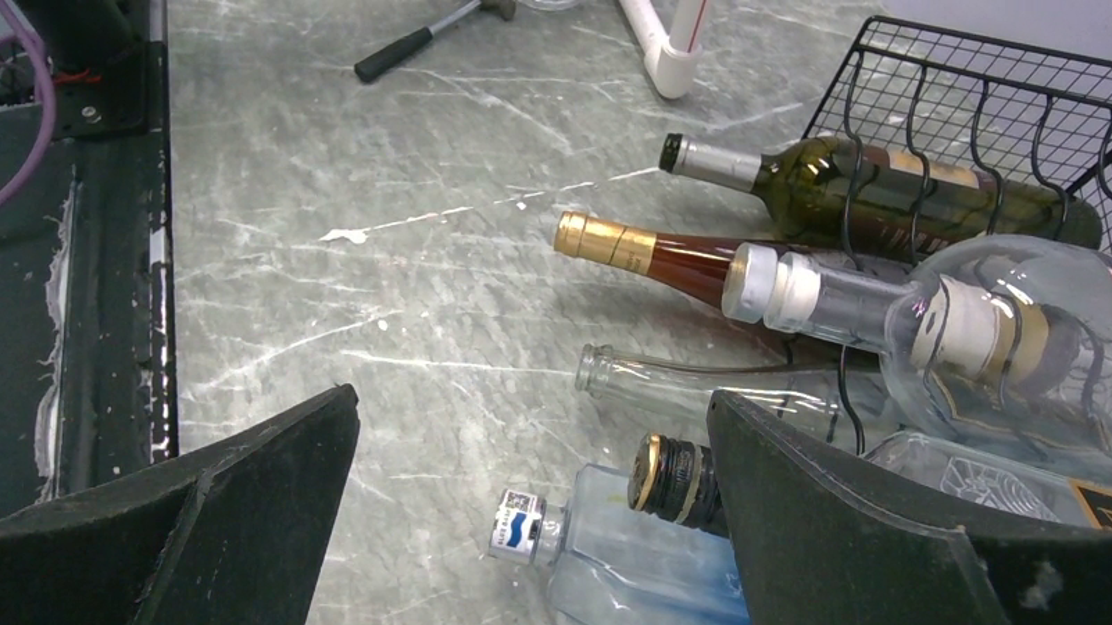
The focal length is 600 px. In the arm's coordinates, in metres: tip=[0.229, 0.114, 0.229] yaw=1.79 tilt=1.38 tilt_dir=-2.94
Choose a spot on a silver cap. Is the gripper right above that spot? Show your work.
Silver cap: pixel (747, 292)
Going straight down, the gripper lands at: (519, 529)
Gap right in the picture ≈ 0.090 m
Gap up in the picture ≈ 0.077 m
Picture right, in the arm's axes = (cos(yaw), sin(yaw)) = (cos(1.79), sin(1.79)) = (-0.217, 0.976)
Picture up, in the arm's axes = (-sin(yaw), cos(yaw)) = (-0.976, -0.217)
Move = gap right * picture right + gap up * picture up = 0.090 * (-0.217, 0.976) + 0.077 * (-0.976, -0.217) = (-0.095, 0.071) m
New position = tip + move = (0.229, 0.114) + (-0.095, 0.071) = (0.134, 0.185) m
Length of the move = sqrt((-0.095)^2 + 0.071^2) = 0.119 m
Lined up (within 0.02 m)? 0.119 >= 0.02, so no
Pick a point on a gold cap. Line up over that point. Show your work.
Gold cap: pixel (596, 239)
Going straight down, the gripper lands at: (519, 529)
Gap right in the picture ≈ 0.044 m
Gap up in the picture ≈ 0.180 m
Picture right, in the arm's axes = (cos(yaw), sin(yaw)) = (cos(1.79), sin(1.79)) = (-0.217, 0.976)
Picture up, in the arm's axes = (-sin(yaw), cos(yaw)) = (-0.976, -0.217)
Move = gap right * picture right + gap up * picture up = 0.044 * (-0.217, 0.976) + 0.180 * (-0.976, -0.217) = (-0.185, 0.004) m
New position = tip + move = (0.229, 0.114) + (-0.185, 0.004) = (0.044, 0.118) m
Length of the move = sqrt((-0.185)^2 + 0.004^2) = 0.185 m
Lined up before moving (within 0.02 m)? 0.185 >= 0.02, so no
